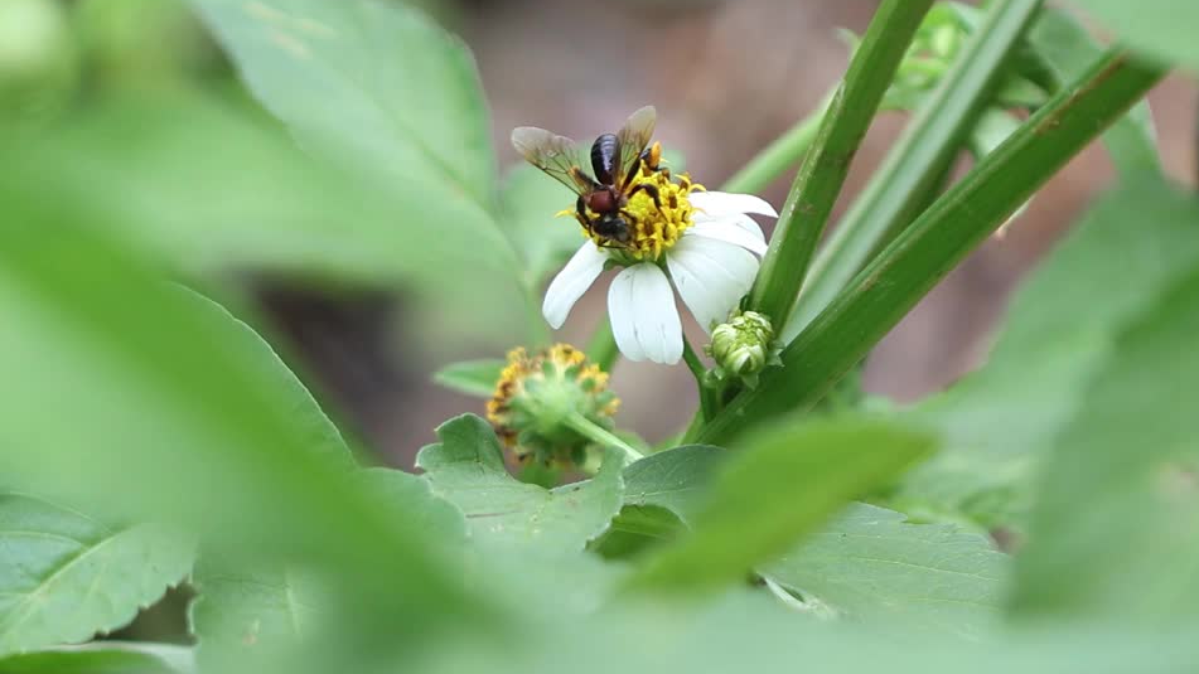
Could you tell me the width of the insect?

9 mm

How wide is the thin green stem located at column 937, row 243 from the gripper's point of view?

4 mm

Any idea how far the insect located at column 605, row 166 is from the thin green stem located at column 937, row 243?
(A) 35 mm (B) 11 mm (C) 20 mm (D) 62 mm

(A) 35 mm

